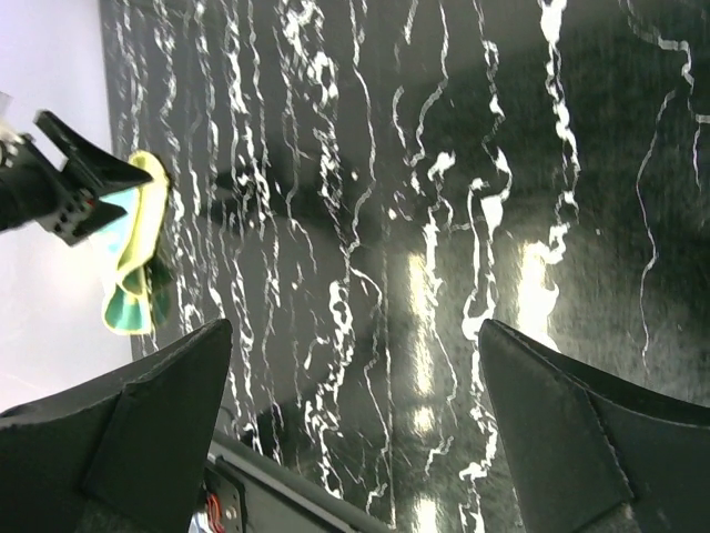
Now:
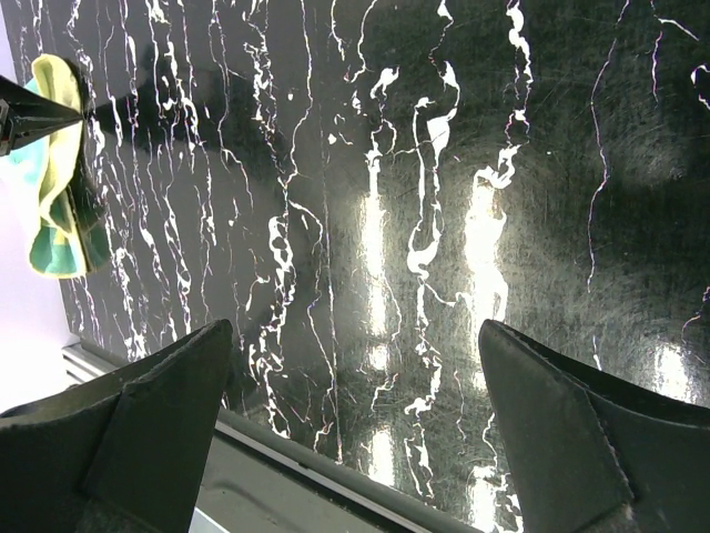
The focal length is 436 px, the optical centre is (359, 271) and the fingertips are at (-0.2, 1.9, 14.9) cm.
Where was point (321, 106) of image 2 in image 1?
[382, 185]
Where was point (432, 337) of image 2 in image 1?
[487, 402]
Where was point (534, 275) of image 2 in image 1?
[588, 346]
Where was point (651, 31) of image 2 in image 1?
[690, 128]
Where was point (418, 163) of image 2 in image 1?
[473, 238]
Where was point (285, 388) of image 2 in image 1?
[340, 446]
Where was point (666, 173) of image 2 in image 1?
out of view
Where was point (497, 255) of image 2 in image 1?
[551, 325]
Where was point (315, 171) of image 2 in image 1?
[376, 242]
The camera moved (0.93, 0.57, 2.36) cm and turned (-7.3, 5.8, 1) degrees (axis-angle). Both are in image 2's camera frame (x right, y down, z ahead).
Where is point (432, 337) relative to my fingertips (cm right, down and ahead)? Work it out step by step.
Same point in image 1: (487, 402)
Lens distortion: small
Corrected for the turn = (487, 402) rotated by (7.3, -5.8, -1) degrees = (439, 339)
Parallax in x = 439 - 432 = 7 px, too small to triangulate
Depth by eye ≈ 27.7 cm
Right of the camera = (x - centre x) × depth / focal length = (432 - 359) × 27.7 / 436 = 4.6 cm
Down from the camera = (y - centre y) × depth / focal length = (337 - 271) × 27.7 / 436 = 4.2 cm
Offset = (right, down, depth) - fingertips = (4.6, 4.2, 27.7) - (-0.2, 1.9, 14.9) = (4.8, 2.3, 12.8) cm
Between the fingers? no
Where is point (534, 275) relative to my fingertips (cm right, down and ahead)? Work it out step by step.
Same point in image 1: (588, 346)
Lens distortion: small
Corrected for the turn = (588, 346) rotated by (7.3, -5.8, -1) degrees = (533, 284)
Parallax in y = 284 - 275 = 9 px, too small to triangulate
Depth by eye ≈ 22.9 cm
Right of the camera = (x - centre x) × depth / focal length = (534 - 359) × 22.9 / 436 = 9.2 cm
Down from the camera = (y - centre y) × depth / focal length = (275 - 271) × 22.9 / 436 = 0.2 cm
Offset = (right, down, depth) - fingertips = (9.2, 0.2, 22.9) - (-0.2, 1.9, 14.9) = (9.4, -1.7, 8.0) cm
Between the fingers? no
